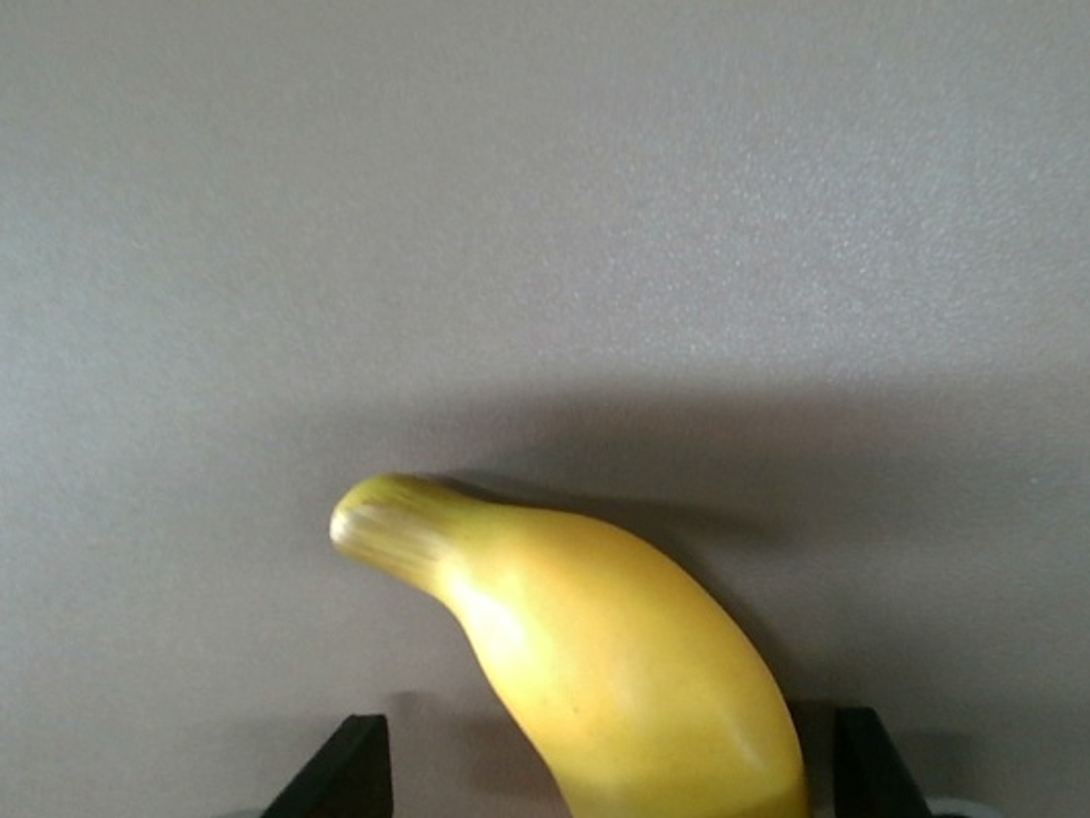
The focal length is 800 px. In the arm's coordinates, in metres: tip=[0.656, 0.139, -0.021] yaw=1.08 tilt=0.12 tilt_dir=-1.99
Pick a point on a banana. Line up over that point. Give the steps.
Banana: at (652, 711)
Where the gripper would land: (615, 733)
Gap right in the picture ≈ 0.013 m
Gap up in the picture ≈ 0.023 m
Picture right, in the arm's axes = (cos(yaw), sin(yaw)) = (cos(1.08), sin(1.08)) = (0.471, 0.882)
Picture up, in the arm's axes = (-sin(yaw), cos(yaw)) = (-0.882, 0.471)
Move = gap right * picture right + gap up * picture up = 0.013 * (0.471, 0.882) + 0.023 * (-0.882, 0.471) = (-0.014, 0.022) m
New position = tip + move = (0.656, 0.139) + (-0.014, 0.022) = (0.642, 0.161) m
Length of the move = sqrt((-0.014)^2 + 0.022^2) = 0.026 m
Lined up to begin with (within 0.02 m)? 0.026 >= 0.02, so no
